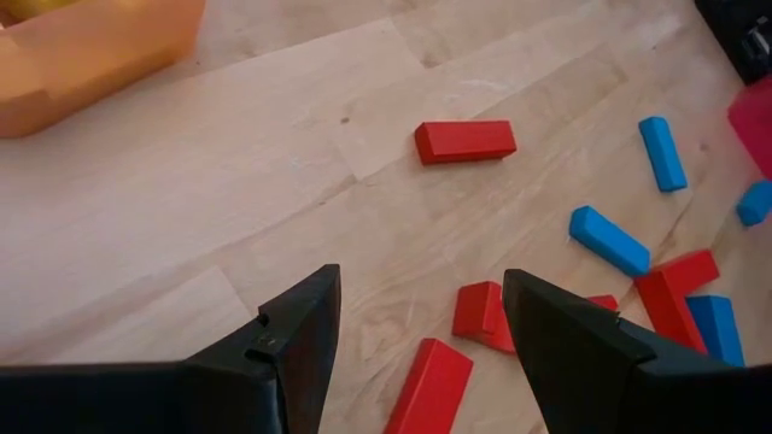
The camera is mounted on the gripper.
Which side of the blue block at pixel <596, 233>, right or left as the camera sees it, would you poke so that it slides closer to the blue brick at pixel <712, 309>?
Left

If the camera turned away from the blue brick at pixel <712, 309> by mistake, from which edge of the view would the blue brick at pixel <712, 309> leave, left or right?
Right

To tow the red block at pixel <425, 410> over to the blue block at pixel <596, 233>, which way should the robot drag it, right or left?
Right

Would the blue block at pixel <596, 233> need a longer hook than the red block at pixel <425, 410> to pull it in to the camera?
Yes

Which of the red block at pixel <425, 410> or the blue block at pixel <596, 233> survives longer if the picture is cropped upward from its bottom?
The blue block

